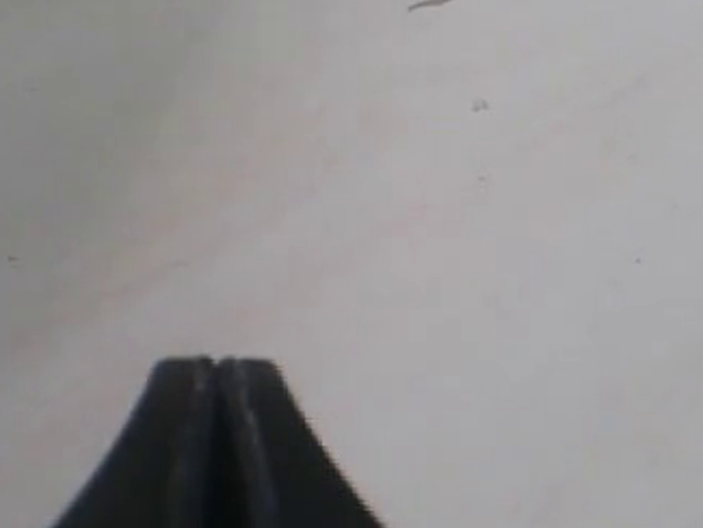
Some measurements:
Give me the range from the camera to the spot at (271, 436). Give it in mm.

98 millimeters

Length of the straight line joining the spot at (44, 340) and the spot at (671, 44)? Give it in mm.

196 millimeters

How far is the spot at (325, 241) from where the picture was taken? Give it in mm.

296 millimeters

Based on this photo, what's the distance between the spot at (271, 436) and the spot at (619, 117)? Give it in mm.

239 millimeters

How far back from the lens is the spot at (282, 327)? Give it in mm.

294 millimeters

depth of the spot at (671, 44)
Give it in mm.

317 millimeters

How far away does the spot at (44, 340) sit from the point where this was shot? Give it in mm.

280 millimeters

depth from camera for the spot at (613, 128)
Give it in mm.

314 millimeters

